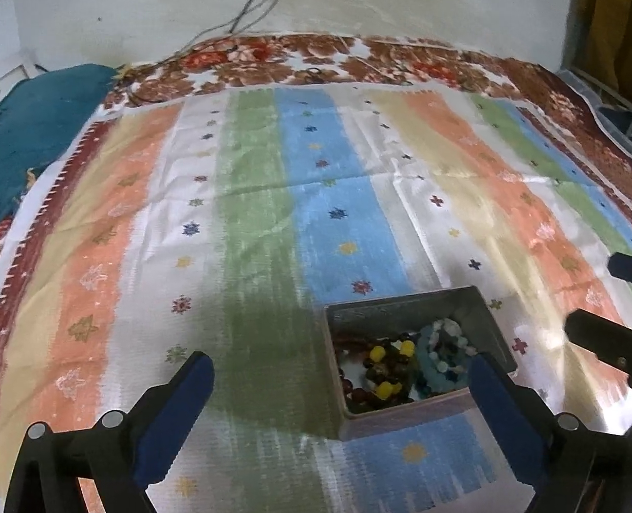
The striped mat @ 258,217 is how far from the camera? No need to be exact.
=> Approximately 40 centimetres.
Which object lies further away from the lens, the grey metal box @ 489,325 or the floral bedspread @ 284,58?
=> The floral bedspread.
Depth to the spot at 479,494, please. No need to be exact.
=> Approximately 17 centimetres.
